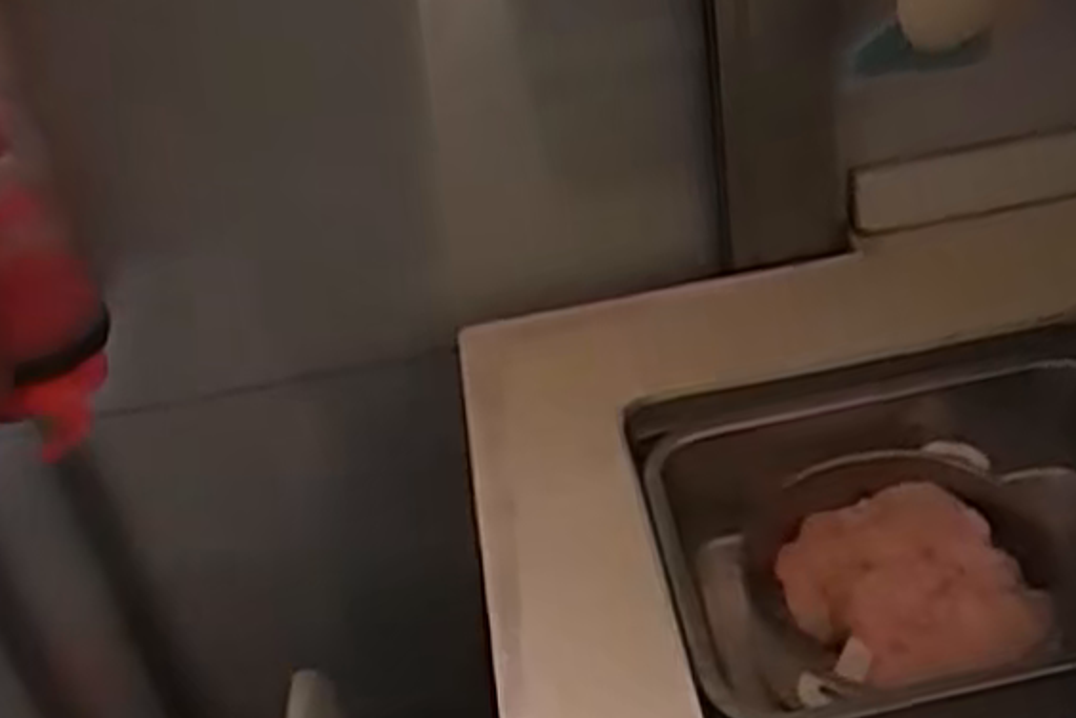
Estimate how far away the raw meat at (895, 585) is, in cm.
87.1
